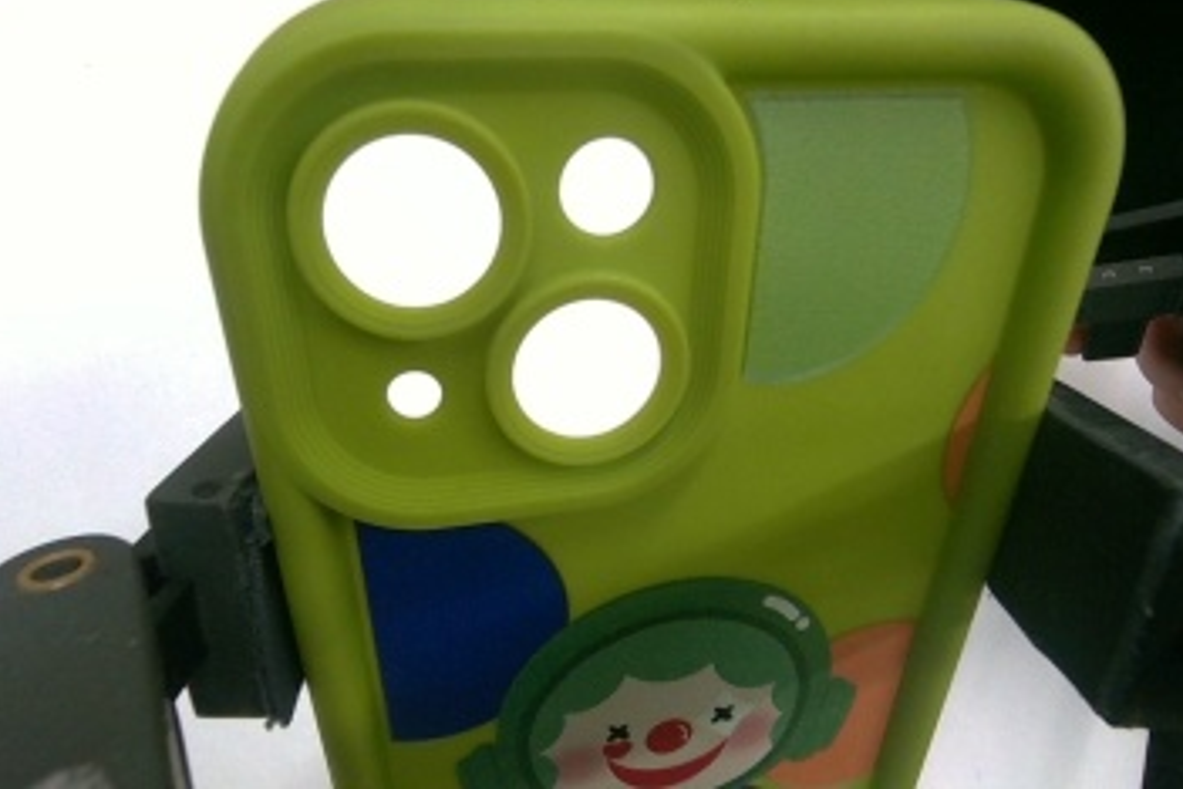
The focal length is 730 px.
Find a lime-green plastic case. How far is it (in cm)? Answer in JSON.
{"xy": [648, 601], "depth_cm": 7.1}
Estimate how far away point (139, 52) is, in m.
0.278
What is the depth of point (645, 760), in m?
0.081
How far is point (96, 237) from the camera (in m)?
0.232
